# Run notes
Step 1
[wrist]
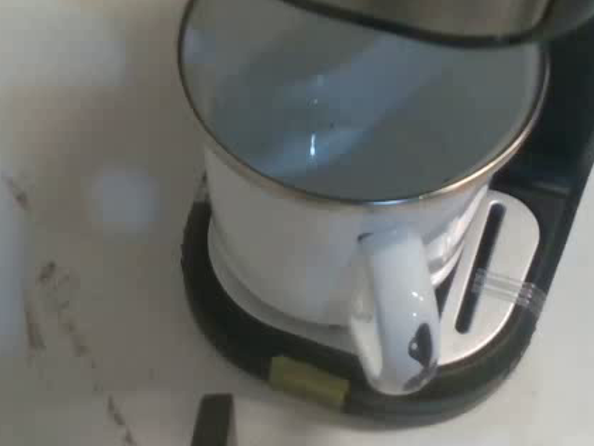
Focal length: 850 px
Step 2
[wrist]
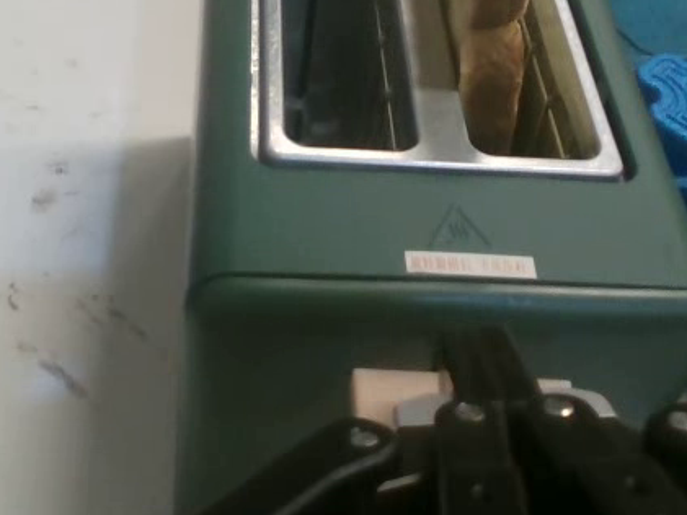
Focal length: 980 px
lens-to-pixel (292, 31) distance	37 centimetres
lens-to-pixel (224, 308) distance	22 centimetres
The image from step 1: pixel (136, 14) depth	34 centimetres
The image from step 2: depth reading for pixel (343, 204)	23 centimetres
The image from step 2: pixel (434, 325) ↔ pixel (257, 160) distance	6 centimetres
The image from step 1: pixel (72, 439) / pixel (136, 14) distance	17 centimetres
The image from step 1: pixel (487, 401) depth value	27 centimetres
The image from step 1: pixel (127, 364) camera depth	27 centimetres
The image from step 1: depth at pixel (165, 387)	26 centimetres
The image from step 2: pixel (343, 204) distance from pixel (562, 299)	5 centimetres
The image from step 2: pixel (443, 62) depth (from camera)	27 centimetres
